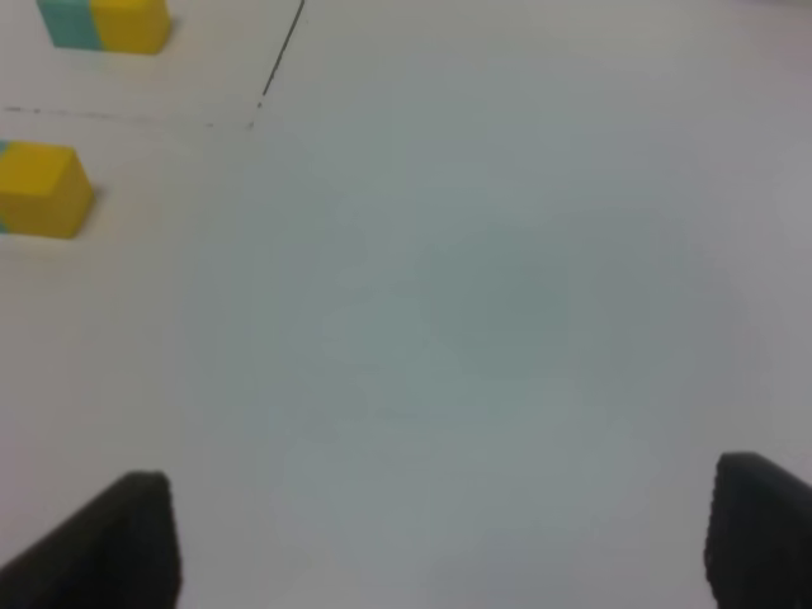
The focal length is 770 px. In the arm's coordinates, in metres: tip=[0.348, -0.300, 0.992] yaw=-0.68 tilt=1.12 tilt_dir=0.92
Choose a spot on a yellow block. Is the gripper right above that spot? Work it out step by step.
Yellow block: at (46, 187)
Where the gripper would land: below the picture
Gap right in the picture ≈ -0.200 m
Gap up in the picture ≈ 0.279 m
Picture right, in the arm's axes = (cos(yaw), sin(yaw)) = (cos(-0.68), sin(-0.68)) = (0.778, -0.629)
Picture up, in the arm's axes = (-sin(yaw), cos(yaw)) = (0.629, 0.778)
Move = gap right × picture right + gap up × picture up = -0.200 × (0.778, -0.629) + 0.279 × (0.629, 0.778) = (0.020, 0.343) m
Goal = tip + move = (0.348, -0.300) + (0.020, 0.343) = (0.368, 0.043) m
Distance to move = √(0.020² + 0.343²) = 0.344 m
Lined up (within 0.02 m)? 0.344 ≥ 0.02, so no
